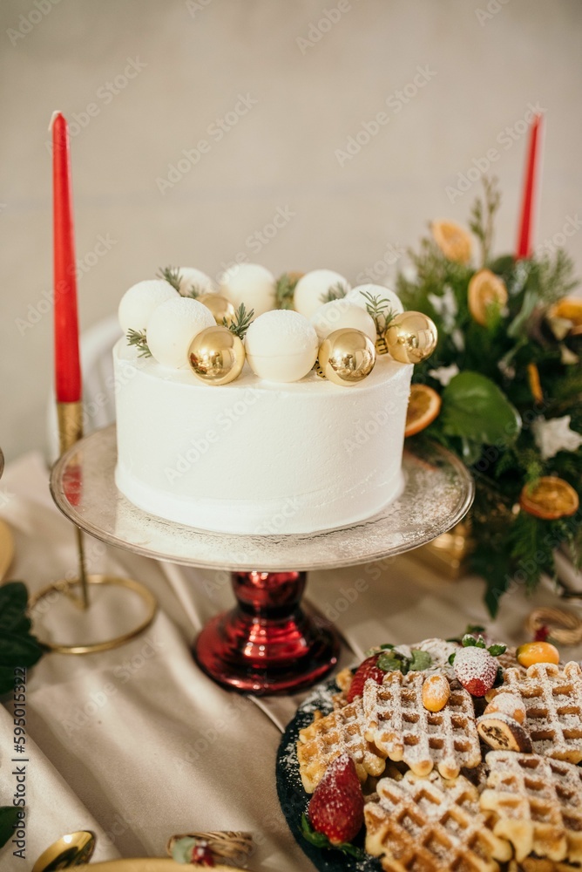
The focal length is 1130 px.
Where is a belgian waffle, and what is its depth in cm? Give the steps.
Position in the image: (421, 725)
Edge pixels: (363, 694), (480, 759)
Span in the image = √((480 − 363)² + (759 − 694)²) = 134 px
True span ≈ 8.2 cm
Depth = focal length × true span / span in the image = 1130 × 8.2 / 134 = 69.1 cm
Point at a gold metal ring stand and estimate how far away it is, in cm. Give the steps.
Position in the image: (78, 602)
Edge pixels: (30, 610), (157, 606)
Span in the image = √((157 − 30)² + (610 − 606)²) = 127 px
True span ≈ 10.4 cm
Depth = focal length × true span / span in the image = 1130 × 10.4 / 127 = 92.5 cm
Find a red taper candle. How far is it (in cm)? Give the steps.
Position in the image: (64, 271)
Edge pixels: (58, 112), (69, 402)
Span in the image = √((69 − 58)² + (402 − 112)²) = 290 px
True span ≈ 20.5 cm
Depth = focal length × true span / span in the image = 1130 × 20.5 / 290 = 79.9 cm
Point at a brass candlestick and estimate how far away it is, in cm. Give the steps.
Position in the image: (86, 580)
Edge pixels: (64, 404), (102, 650)
Span in the image = √((102 − 64)² + (650 − 404)²) = 249 px
True span ≈ 19.0 cm
Depth = focal length × true span / span in the image = 1130 × 19.0 / 249 = 86.2 cm
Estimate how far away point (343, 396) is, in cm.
74.0
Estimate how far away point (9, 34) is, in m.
1.027
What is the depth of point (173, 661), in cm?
85.8
